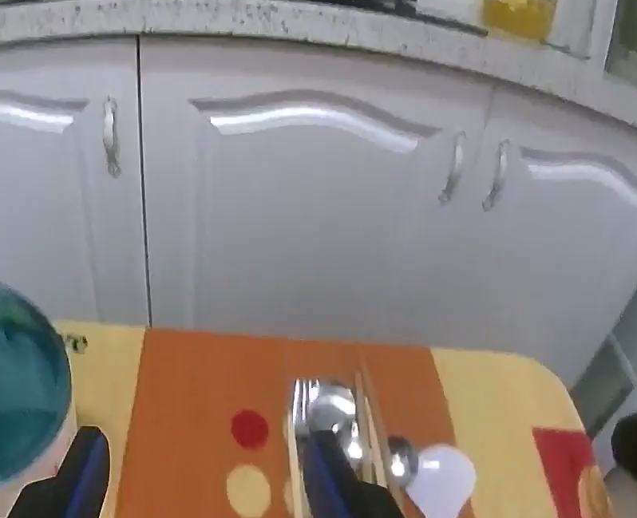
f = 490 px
Depth estimate for the surface at (222, 400), please. Don't use digits.
Answer:
thirty-seven centimetres
Depth estimate for the surface at (437, 5), please. Don't use digits.
Answer:
one hundred four centimetres
Depth estimate for the surface at (198, 223), please. Don't use digits.
Answer:
sixty-seven centimetres
Depth estimate for the surface at (111, 226), please. Don't use digits.
Answer:
sixty-six centimetres
Depth estimate for the surface at (313, 174), please. Don't use digits.
Answer:
sixty-five centimetres
Depth estimate for the surface at (361, 456), please. Don't use digits.
Answer:
thirty-three centimetres
